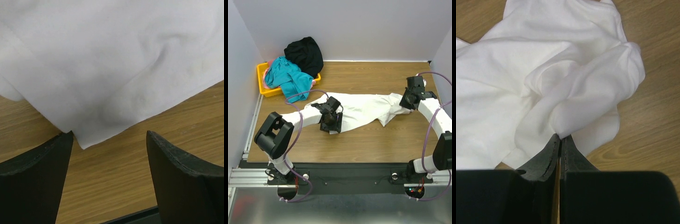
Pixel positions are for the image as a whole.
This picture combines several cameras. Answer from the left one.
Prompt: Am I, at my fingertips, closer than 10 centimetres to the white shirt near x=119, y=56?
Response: yes

